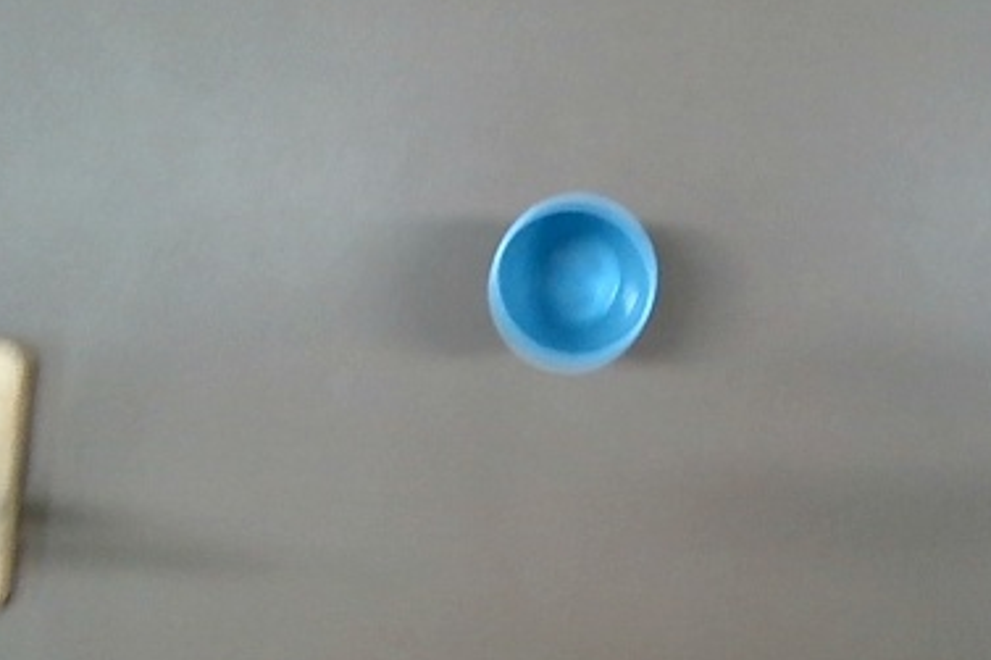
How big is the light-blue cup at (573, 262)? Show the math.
Physical size ≈ 9.5 cm
Opposite edges: (573, 195), (573, 372)
Apparent size = 372 - 195 = 177 px
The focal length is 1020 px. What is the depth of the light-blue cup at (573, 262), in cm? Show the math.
Depth = focal length · physical size / apparent size = 1020 · 9.5 / 177 = 54.7 cm
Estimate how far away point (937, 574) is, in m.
0.62
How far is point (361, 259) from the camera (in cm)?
59.0
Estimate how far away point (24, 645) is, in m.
0.61
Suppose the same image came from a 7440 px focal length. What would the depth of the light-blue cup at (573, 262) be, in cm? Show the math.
Depth = focal length · physical size / apparent size = 7440 · 9.5 / 177 = 399.3 cm
